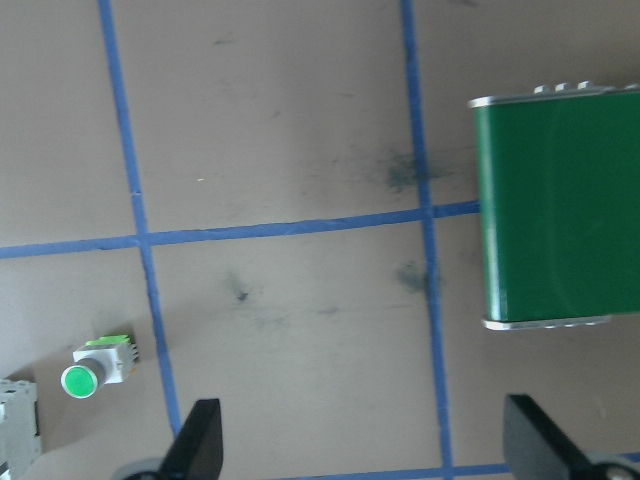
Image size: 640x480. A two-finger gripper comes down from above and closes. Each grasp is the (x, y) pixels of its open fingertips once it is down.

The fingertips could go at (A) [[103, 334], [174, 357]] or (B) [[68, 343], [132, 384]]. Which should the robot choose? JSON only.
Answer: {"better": "B", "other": "slips"}

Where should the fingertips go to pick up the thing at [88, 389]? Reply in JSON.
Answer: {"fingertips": [[73, 337], [124, 395]]}

